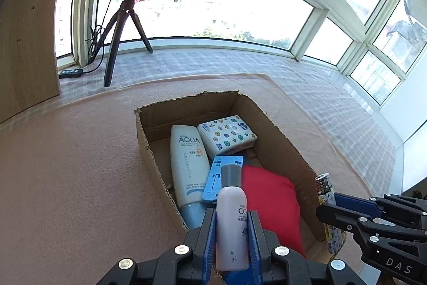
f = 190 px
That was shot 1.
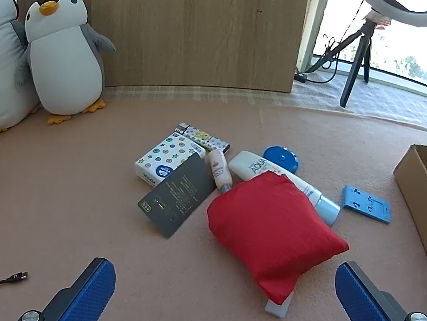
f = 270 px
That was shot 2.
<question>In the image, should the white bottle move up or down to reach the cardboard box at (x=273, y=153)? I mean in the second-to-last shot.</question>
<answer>Up</answer>
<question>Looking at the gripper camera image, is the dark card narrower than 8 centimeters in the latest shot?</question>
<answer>Yes</answer>
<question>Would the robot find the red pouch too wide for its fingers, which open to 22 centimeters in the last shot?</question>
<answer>No</answer>
